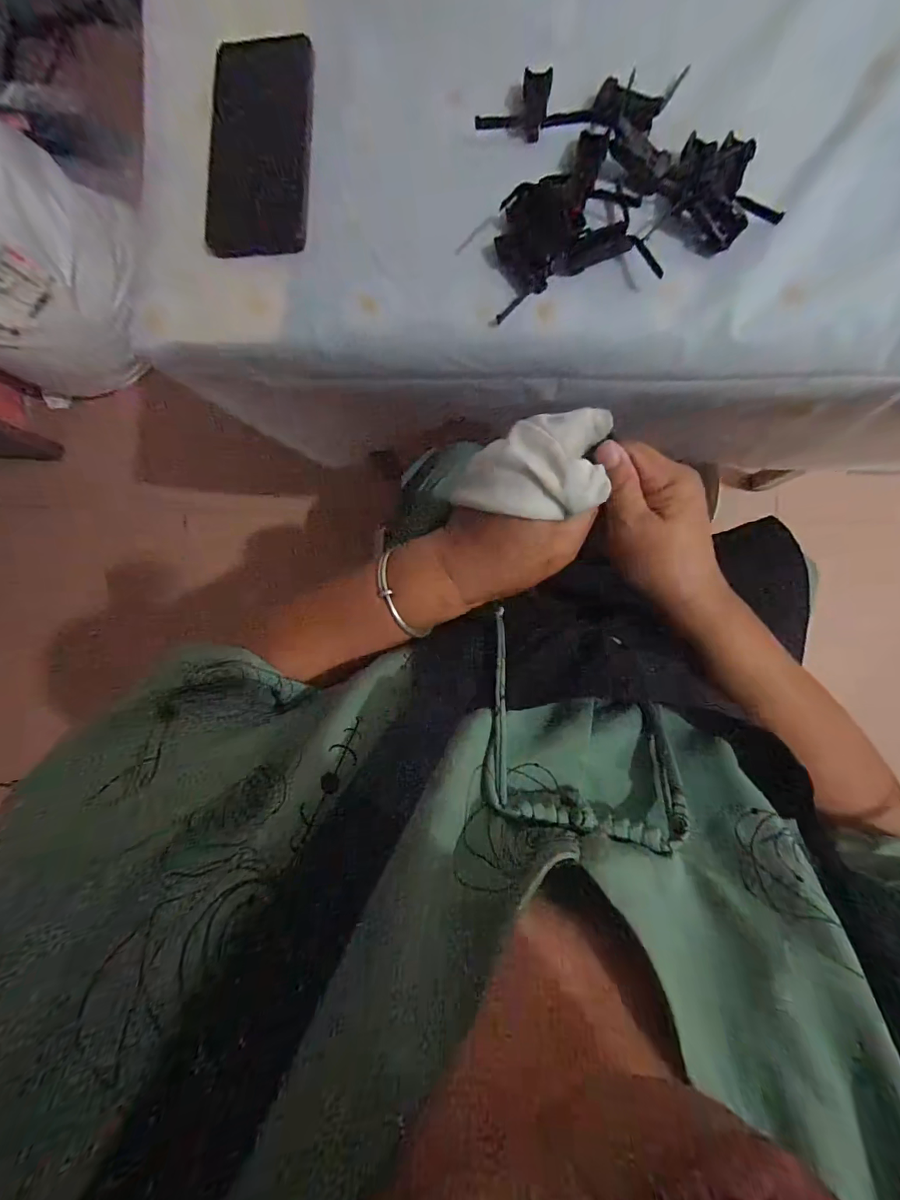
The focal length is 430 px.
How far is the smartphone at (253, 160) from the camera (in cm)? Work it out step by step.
Edge pixels: (266, 38), (253, 256)
Actual size across the line of sight ~ 17.0 cm
Apparent size = sqrt((266 - 253)**2 + (256 - 38)**2) = 218 px
Distance = focal length * actual size / apparent size = 430 * 17.0 / 218 = 33.5 cm
